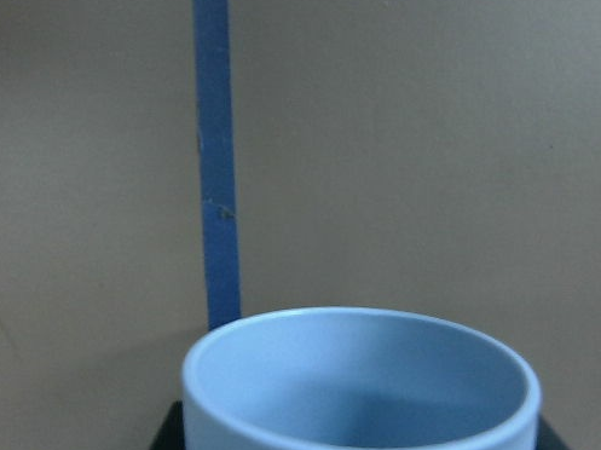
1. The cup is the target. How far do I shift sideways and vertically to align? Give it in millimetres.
Left 7mm, then up 8mm.
